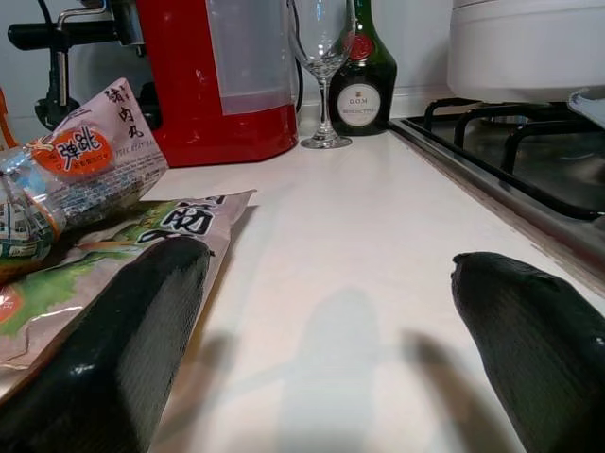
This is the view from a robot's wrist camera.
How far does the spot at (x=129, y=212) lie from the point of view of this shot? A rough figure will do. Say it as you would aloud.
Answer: Two hundred eleven millimetres.
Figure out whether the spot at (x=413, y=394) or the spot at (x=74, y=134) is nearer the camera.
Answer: The spot at (x=413, y=394).
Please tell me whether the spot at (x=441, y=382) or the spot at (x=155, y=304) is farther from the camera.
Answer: The spot at (x=441, y=382).
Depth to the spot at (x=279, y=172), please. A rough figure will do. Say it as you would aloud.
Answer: Three hundred seventy-eight millimetres.
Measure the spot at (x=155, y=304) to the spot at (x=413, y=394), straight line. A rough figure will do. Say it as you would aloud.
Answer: Eighty-six millimetres.
